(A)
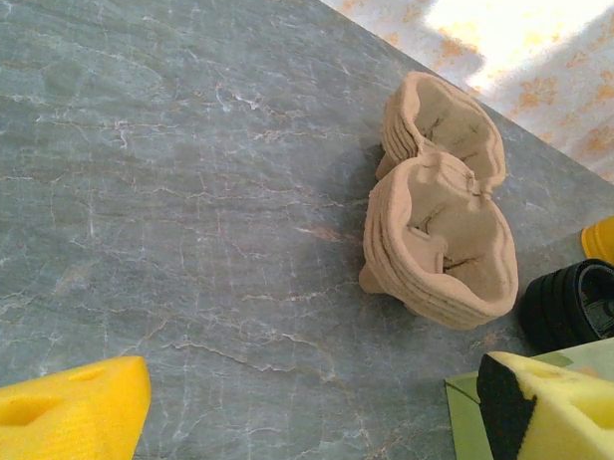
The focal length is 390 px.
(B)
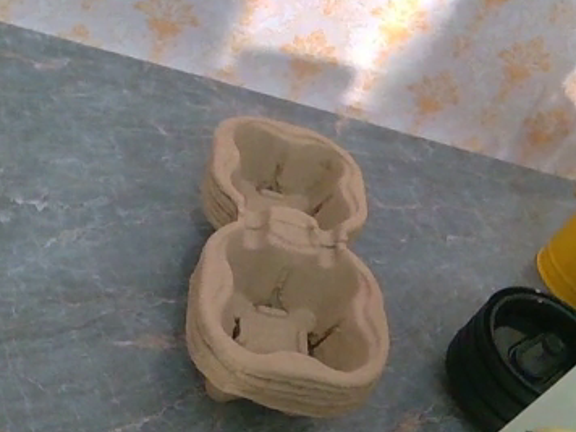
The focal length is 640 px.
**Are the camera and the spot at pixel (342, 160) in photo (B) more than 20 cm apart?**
Yes.

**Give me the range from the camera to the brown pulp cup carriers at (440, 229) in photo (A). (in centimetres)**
About 29.8 cm.

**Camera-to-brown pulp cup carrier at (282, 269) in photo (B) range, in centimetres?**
About 37.4 cm.

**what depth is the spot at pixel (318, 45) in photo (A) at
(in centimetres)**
About 40.9 cm.

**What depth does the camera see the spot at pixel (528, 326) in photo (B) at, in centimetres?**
About 42.8 cm.

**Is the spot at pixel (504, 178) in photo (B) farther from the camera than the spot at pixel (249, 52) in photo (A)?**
Yes.

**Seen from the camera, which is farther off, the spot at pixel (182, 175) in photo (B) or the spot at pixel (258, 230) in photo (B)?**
The spot at pixel (182, 175) in photo (B).

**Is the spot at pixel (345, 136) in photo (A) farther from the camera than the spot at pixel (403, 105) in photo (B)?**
No.

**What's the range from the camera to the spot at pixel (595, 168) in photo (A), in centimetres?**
About 62.0 cm.

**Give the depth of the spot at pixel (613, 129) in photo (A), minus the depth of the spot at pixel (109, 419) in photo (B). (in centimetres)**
24.2 cm.

